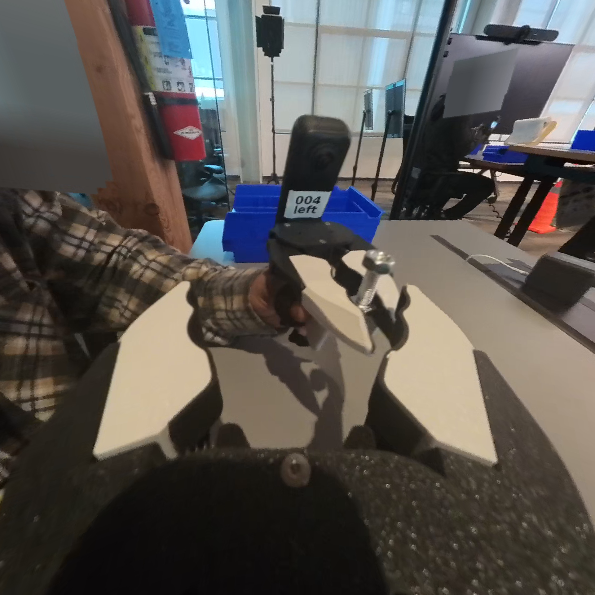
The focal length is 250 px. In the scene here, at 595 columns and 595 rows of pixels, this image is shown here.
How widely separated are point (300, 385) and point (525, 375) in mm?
264

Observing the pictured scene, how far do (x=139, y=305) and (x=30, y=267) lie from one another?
0.362ft

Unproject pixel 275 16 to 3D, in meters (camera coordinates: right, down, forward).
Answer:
(-0.219, -2.738, 2.430)

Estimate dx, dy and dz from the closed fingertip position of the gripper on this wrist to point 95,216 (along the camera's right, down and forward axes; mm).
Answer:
(-274, -101, 195)

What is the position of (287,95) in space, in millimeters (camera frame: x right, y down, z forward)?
(-172, -3339, 4128)

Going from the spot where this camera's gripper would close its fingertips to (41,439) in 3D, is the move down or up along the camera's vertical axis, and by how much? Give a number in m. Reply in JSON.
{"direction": "down", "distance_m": 0.042}

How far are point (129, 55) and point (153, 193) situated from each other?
0.861 feet

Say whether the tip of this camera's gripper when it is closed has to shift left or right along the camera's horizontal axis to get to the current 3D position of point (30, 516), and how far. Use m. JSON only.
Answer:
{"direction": "left", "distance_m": 0.049}

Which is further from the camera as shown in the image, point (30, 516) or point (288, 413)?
point (288, 413)

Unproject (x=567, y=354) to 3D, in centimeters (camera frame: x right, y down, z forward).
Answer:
(34.8, 7.4, 32.1)

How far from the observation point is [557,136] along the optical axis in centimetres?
486.8

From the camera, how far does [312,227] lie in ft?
0.760

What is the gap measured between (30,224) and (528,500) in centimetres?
42.9

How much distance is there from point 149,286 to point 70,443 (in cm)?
30.0

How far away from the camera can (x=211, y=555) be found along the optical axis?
39mm

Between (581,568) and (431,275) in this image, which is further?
(431,275)

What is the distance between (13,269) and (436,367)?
367 millimetres

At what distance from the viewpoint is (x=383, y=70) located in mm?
4086

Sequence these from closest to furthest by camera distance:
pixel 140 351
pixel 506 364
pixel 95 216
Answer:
pixel 140 351, pixel 506 364, pixel 95 216

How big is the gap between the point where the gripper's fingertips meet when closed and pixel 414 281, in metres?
0.381

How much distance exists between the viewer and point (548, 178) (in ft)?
6.004

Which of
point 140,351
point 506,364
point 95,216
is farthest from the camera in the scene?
point 95,216

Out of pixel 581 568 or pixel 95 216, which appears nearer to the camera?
pixel 581 568

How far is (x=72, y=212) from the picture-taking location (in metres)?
0.313

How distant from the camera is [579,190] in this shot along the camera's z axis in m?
1.969

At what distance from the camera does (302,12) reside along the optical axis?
3.611 m

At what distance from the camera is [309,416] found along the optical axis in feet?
0.798
